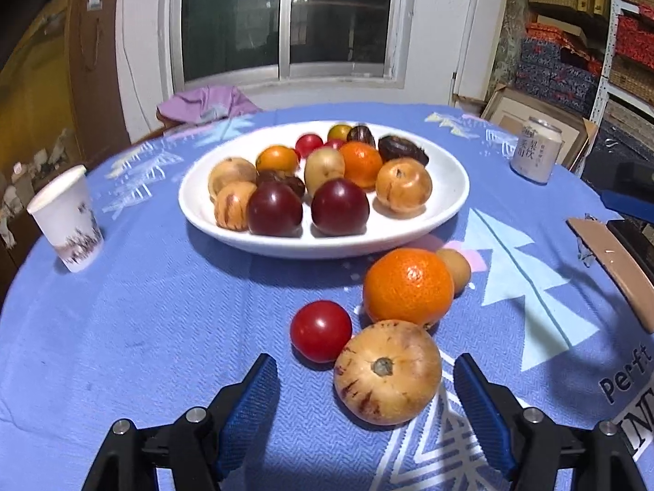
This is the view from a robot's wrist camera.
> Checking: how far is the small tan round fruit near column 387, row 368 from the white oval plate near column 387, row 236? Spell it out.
Seven centimetres
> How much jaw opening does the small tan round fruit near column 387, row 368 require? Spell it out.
Four centimetres
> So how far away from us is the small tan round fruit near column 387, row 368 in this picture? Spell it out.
Eleven centimetres
